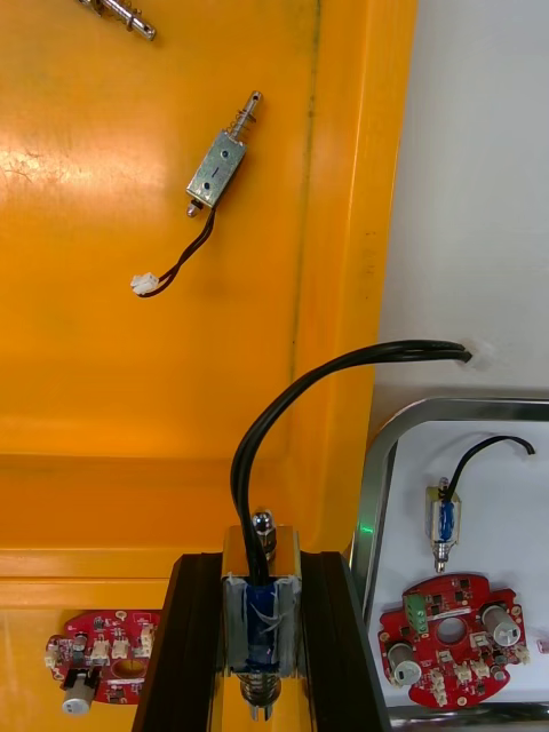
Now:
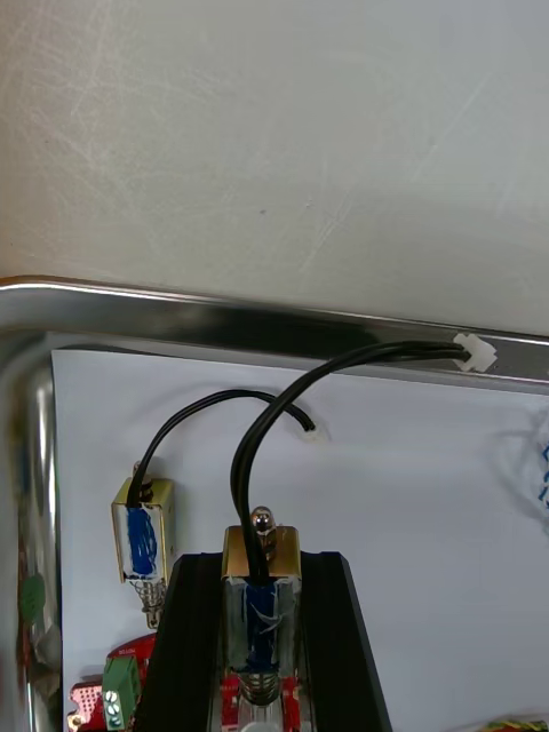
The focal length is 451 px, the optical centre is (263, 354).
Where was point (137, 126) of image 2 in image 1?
[455, 308]
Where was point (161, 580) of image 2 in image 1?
[454, 542]
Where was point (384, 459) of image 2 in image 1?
out of view
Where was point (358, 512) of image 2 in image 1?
out of view
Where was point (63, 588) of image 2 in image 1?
[382, 554]
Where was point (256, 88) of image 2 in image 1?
[514, 286]
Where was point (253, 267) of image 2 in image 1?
[505, 371]
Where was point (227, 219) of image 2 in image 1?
[494, 348]
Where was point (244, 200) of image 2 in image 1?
[504, 339]
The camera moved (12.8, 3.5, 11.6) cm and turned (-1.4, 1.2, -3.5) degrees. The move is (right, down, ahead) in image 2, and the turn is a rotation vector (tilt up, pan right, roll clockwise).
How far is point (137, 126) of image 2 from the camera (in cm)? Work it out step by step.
Match in image 1: (455, 308)
Lens distortion: small
Corrected for the turn = (455, 308) rotated by (1.4, -1.2, 3.5) degrees = (447, 309)
Disparity in x = 447 - 137 = 310 px
Pixels from centre = 447 - 263 = 184 px
Depth = (focal length × move right - pixels from centre × move ahead) / disparity = (451 × 12.8 - 184 × 11.6) / 310 = (5772.8 - 2134.4) / 310 = 3638.4 / 310 = 11.7 cm
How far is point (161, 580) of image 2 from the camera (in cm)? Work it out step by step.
Match in image 1: (454, 542)
Lens distortion: small
Corrected for the turn = (454, 542) rotated by (1.4, -1.2, 3.5) degrees = (430, 538)
Disparity in x = 430 - 161 = 269 px
Pixels from centre = 430 - 263 = 167 px
Depth = (focal length × move right - pixels from centre × move ahead) / disparity = (451 × 12.8 - 167 × 11.6) / 269 = (5772.8 - 1937.2) / 269 = 3835.6 / 269 = 14.3 cm
